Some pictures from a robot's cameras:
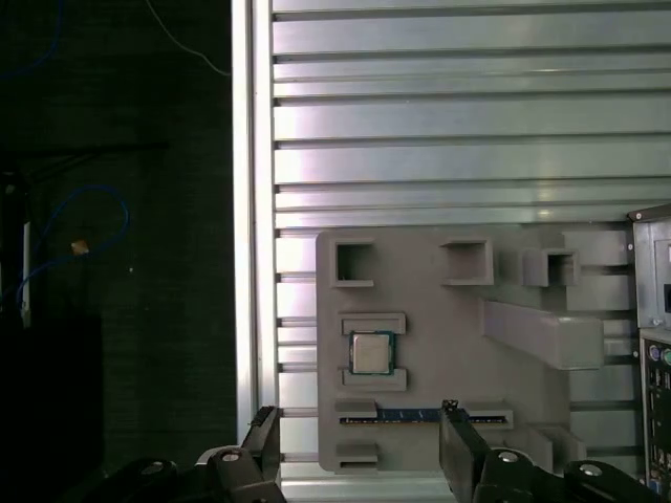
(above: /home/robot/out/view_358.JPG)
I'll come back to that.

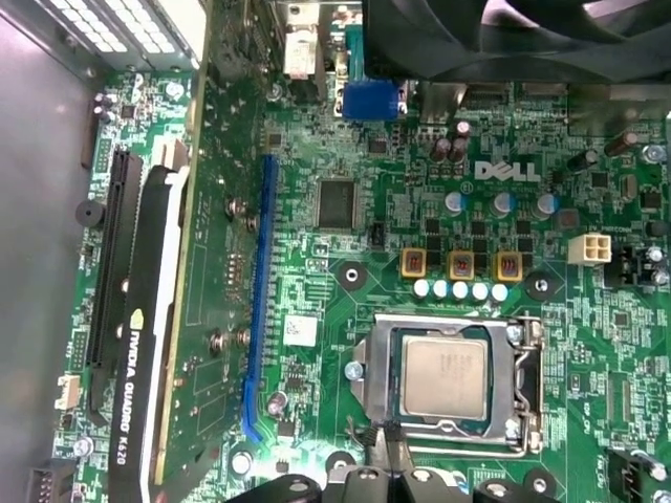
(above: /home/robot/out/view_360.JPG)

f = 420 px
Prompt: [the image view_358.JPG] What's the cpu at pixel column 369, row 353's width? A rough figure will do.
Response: 4 cm

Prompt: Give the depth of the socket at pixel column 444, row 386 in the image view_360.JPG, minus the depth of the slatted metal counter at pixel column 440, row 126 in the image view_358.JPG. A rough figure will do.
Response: -22 cm

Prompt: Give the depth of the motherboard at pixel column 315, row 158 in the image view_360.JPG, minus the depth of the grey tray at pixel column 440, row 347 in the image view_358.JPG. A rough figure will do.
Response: -18 cm

